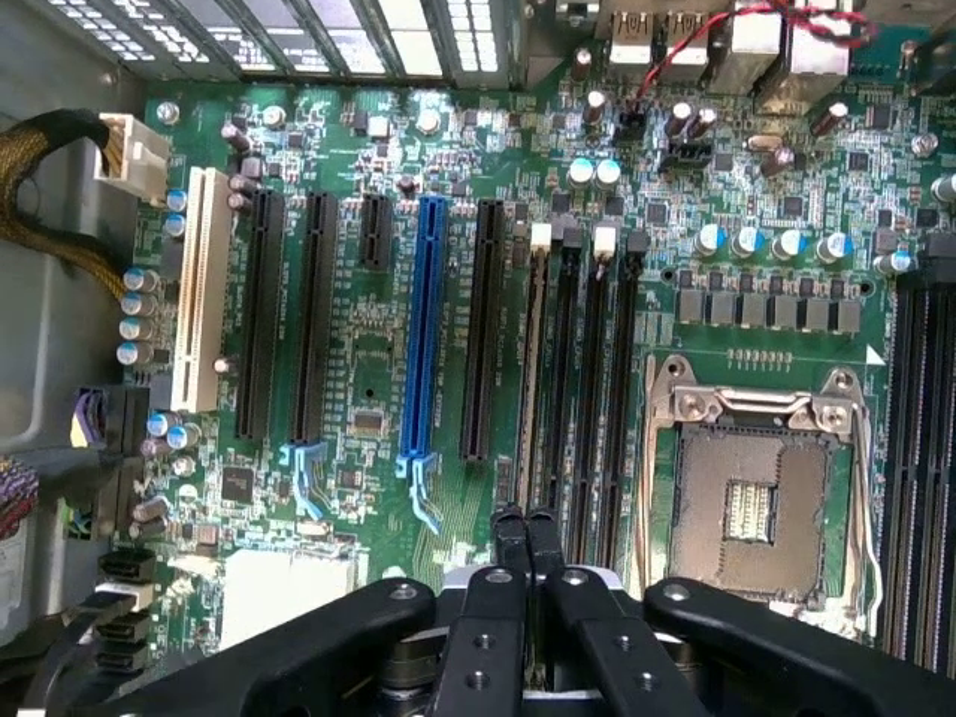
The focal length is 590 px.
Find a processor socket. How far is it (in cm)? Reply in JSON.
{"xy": [755, 507], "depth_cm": 19.9}
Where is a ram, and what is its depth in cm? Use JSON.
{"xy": [531, 375], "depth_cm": 20.4}
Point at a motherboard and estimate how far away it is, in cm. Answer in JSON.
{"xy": [360, 375], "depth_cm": 21.3}
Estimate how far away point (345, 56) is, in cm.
19.8
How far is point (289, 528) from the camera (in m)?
0.21
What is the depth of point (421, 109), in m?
0.21
